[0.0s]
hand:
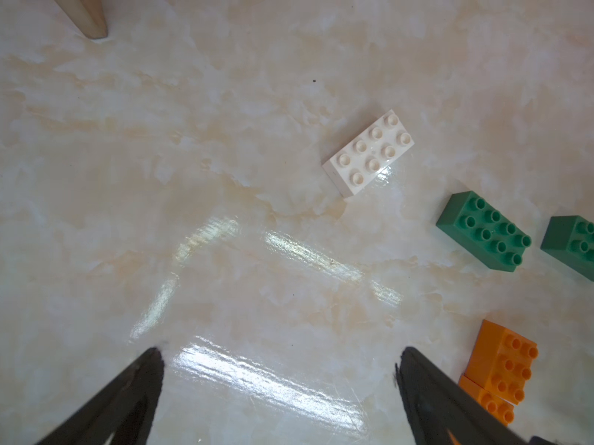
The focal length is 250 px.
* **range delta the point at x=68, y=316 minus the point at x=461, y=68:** -0.065 metres
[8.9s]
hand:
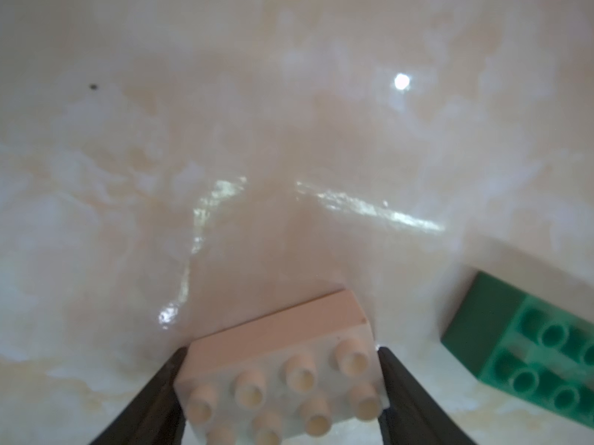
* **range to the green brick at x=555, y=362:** 0.087 metres
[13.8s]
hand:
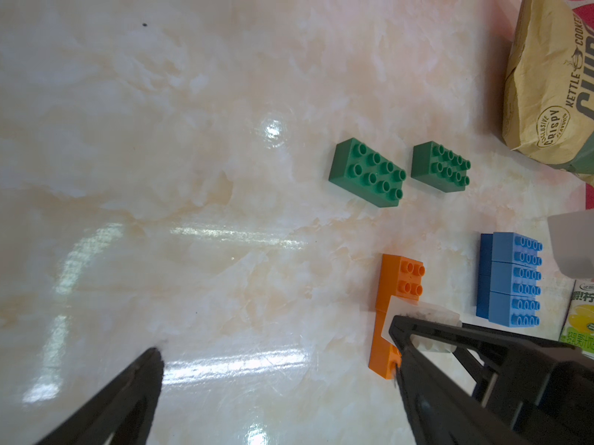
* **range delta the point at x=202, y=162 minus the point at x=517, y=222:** -0.225 metres
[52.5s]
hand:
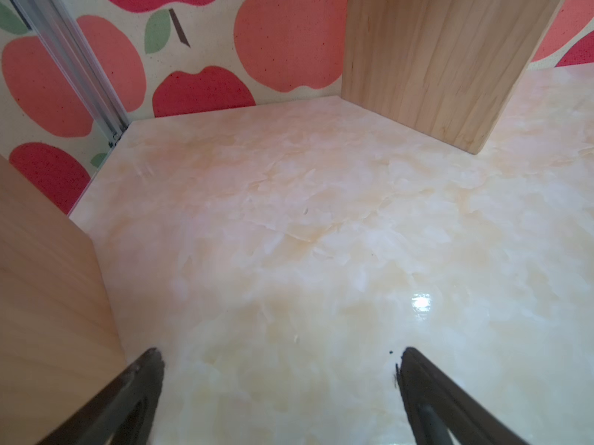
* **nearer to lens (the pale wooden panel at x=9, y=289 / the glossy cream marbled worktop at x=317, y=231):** The pale wooden panel
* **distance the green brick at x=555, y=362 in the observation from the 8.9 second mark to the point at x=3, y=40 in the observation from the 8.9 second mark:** 0.199 metres
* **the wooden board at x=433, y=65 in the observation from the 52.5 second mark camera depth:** 0.270 metres
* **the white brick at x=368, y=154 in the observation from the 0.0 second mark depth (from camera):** 0.189 metres
